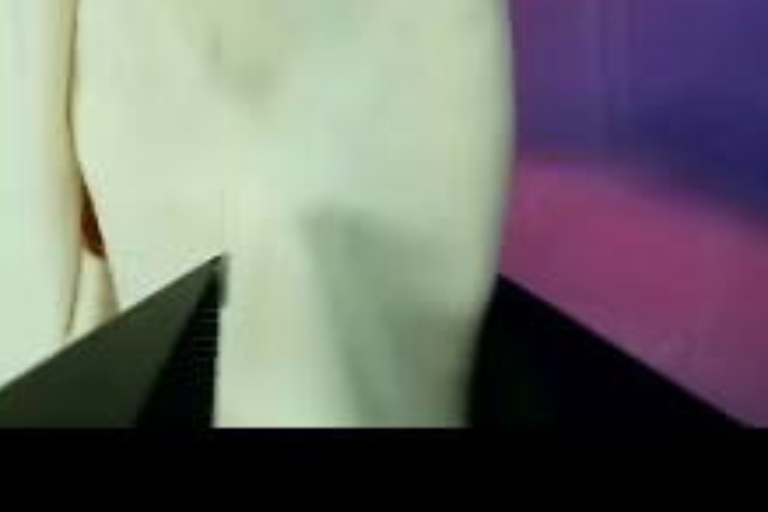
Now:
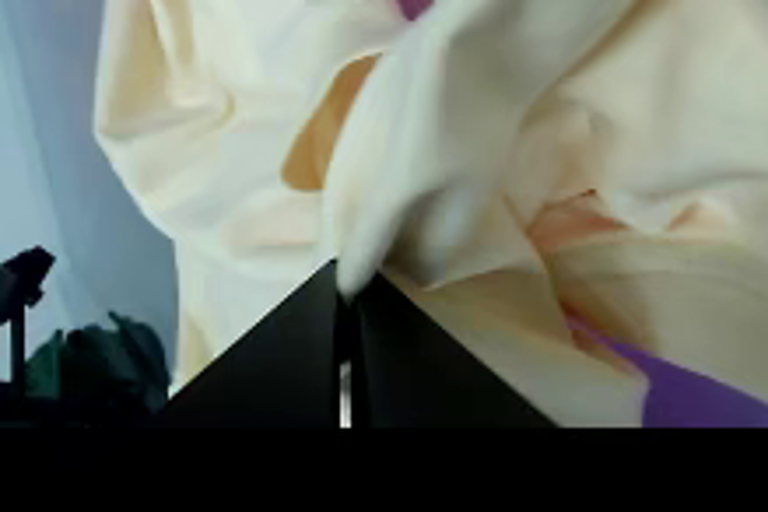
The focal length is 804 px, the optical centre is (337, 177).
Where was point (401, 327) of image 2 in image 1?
on the gripper
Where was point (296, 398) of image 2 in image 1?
on the gripper
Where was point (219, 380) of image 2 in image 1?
on the gripper
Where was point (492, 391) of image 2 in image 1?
on the gripper
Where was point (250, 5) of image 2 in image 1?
out of view
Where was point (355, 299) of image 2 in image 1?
on the gripper
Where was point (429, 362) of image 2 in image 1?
on the gripper
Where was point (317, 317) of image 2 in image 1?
on the gripper
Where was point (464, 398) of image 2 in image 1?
on the gripper
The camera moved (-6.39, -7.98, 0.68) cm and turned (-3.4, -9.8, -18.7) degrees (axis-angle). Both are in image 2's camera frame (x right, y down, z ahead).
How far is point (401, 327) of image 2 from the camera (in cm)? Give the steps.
In image 1: it moves with the camera, so can't triangulate
Depth by eye ≈ 13.1 cm
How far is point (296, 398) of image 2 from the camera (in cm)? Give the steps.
In image 1: it moves with the camera, so can't triangulate
Depth by eye ≈ 10.8 cm
